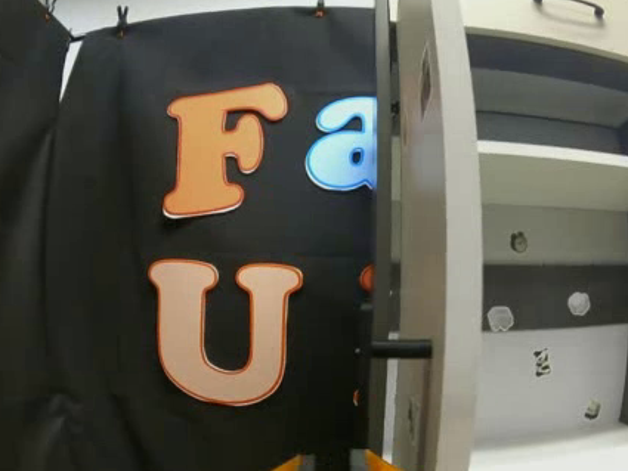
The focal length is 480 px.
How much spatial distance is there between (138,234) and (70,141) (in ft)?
0.765

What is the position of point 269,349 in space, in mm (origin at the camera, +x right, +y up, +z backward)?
(-64, -185, -655)

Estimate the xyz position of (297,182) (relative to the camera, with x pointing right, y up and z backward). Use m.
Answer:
(-0.024, 0.087, -0.673)

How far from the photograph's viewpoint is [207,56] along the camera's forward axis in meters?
0.726

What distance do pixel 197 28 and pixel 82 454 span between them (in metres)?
0.876

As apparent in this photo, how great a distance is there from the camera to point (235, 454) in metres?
0.658

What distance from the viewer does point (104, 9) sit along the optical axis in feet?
3.086

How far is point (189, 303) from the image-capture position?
0.663m

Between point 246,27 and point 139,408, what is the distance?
734 millimetres

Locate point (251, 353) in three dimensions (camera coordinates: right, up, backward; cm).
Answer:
(-9.1, -19.4, -66.0)

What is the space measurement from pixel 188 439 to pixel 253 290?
30.5 centimetres

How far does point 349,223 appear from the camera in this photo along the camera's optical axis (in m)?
0.652

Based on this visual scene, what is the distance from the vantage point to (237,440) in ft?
2.162

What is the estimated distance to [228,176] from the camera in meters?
0.689

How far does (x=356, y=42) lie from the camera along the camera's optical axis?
2.309ft

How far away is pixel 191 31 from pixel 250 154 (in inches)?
11.58

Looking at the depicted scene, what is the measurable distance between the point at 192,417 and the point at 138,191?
1.350ft

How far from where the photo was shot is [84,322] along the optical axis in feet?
2.267
